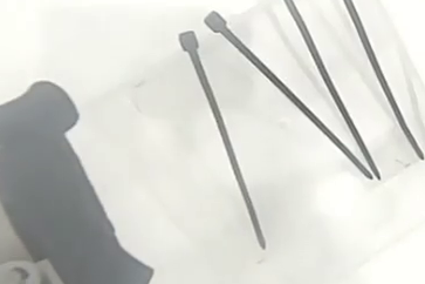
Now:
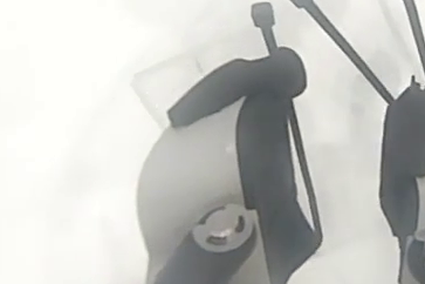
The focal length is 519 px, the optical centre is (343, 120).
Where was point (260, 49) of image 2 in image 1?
[184, 82]
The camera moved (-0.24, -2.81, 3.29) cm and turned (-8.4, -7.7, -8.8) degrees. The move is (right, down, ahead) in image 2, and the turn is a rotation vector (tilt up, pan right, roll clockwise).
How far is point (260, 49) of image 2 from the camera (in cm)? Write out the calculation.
In image 1: (184, 82)
Lens distortion: small
Corrected for the turn = (184, 82) rotated by (8.4, 7.7, 8.8) degrees = (268, -12)
Parallax in y = -12 - 49 = -61 px
Pixels from centre = -12 - 120 = -132 px
Depth = (focal length · move down - pixels from centre · move ahead) / parallax = (519 · (-2.81) - (-132) · 3.29) / (-61) = (-1458.39 - (-434.28)) / (-61) = -1024.11 / (-61) = 16.8 cm
